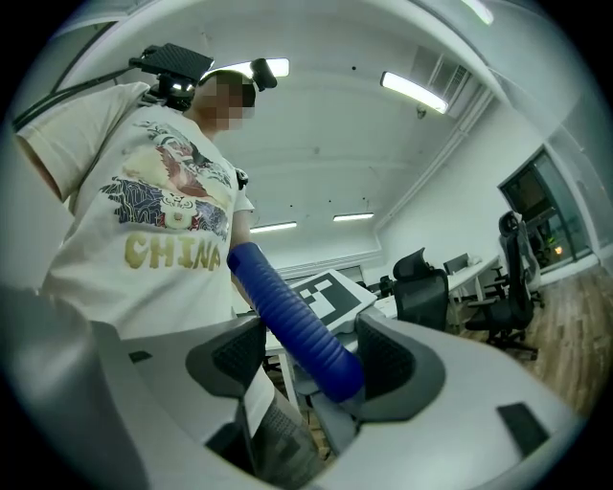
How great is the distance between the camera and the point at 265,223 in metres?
4.772

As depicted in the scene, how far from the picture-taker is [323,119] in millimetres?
2127

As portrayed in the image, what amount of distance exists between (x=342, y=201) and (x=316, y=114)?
267.4 centimetres

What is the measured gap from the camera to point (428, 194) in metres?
3.070

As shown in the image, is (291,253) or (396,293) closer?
(396,293)

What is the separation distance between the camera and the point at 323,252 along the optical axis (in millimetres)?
5216

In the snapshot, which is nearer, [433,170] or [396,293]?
[396,293]

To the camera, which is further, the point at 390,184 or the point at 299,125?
the point at 390,184

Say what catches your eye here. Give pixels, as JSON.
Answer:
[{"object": "blue grip", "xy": [292, 326]}]

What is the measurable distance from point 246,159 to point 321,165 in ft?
5.405

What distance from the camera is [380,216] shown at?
16.832 feet

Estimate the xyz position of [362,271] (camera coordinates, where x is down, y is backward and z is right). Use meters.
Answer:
(1.057, -5.259, 2.065)

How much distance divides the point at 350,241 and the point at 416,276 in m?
4.672

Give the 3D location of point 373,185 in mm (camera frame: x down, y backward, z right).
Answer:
(-1723, -3840, 1891)

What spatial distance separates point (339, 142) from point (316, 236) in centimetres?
334.6

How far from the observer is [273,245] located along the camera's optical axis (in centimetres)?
514.1

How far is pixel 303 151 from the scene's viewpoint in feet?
8.856

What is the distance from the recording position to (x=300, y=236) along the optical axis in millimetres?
5303
